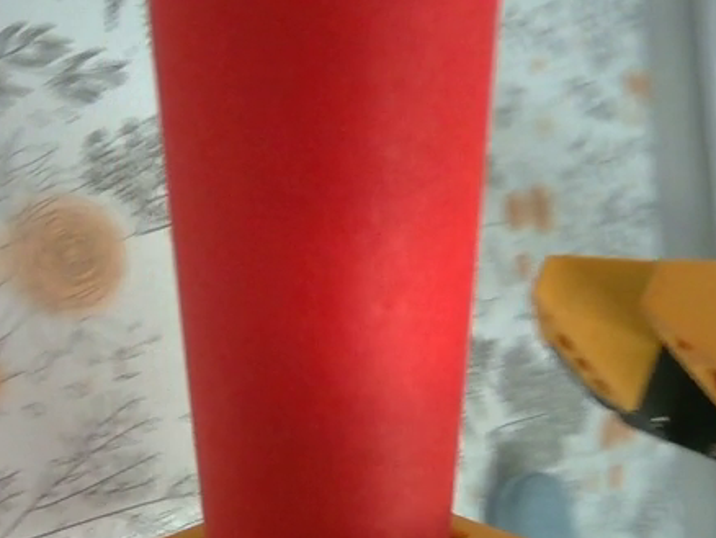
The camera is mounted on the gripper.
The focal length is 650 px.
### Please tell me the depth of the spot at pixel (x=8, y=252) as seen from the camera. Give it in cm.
I'd estimate 20.2 cm.

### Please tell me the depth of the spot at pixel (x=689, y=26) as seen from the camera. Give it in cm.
I'd estimate 74.3 cm.

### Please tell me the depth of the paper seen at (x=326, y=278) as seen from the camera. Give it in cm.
I'd estimate 4.1 cm.

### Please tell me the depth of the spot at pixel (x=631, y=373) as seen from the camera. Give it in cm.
I'd estimate 23.4 cm.

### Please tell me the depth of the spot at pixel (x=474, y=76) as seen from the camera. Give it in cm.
I'd estimate 4.2 cm.

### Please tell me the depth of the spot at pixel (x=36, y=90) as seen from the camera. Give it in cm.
I'd estimate 21.5 cm.

